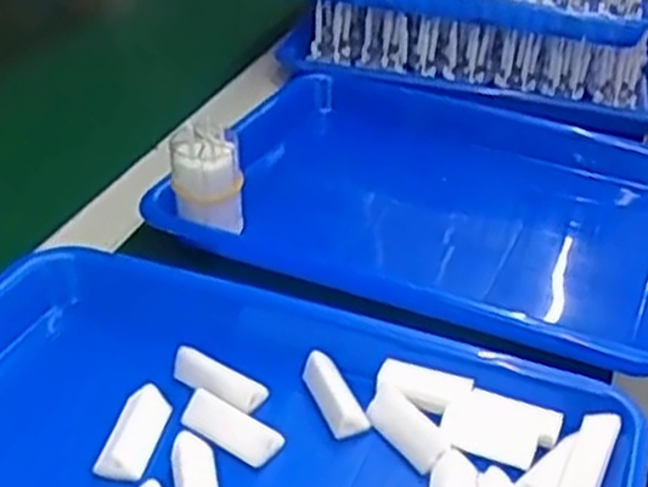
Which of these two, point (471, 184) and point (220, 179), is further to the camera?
point (471, 184)

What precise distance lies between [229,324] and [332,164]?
0.286m

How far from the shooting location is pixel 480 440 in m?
0.422

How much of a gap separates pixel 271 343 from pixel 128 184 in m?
0.155

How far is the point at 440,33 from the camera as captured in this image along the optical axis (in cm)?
78.2

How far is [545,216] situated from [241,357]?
0.314 metres

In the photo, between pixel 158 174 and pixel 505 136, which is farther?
pixel 505 136

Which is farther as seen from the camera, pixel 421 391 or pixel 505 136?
pixel 505 136

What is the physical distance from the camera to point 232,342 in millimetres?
479

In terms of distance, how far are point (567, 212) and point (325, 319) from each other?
0.296 metres

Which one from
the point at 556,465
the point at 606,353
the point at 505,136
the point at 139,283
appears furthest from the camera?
the point at 505,136

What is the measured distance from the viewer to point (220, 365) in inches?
17.61

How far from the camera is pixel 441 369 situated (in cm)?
45.5

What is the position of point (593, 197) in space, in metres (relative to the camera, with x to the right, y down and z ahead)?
(0.204, -0.035, 0.673)

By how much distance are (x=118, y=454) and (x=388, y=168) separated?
1.273ft

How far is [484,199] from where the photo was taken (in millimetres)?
708

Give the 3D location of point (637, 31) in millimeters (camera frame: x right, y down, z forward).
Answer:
(239, -163, 679)

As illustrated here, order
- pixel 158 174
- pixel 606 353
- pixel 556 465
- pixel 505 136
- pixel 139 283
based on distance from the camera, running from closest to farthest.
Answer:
pixel 556 465
pixel 606 353
pixel 139 283
pixel 158 174
pixel 505 136

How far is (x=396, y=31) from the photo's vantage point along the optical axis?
775mm

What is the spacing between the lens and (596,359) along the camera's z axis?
1.525 feet

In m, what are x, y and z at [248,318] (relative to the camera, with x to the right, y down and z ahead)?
(-0.039, 0.039, 0.484)

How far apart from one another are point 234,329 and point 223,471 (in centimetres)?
9.4

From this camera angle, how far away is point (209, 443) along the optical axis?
417mm
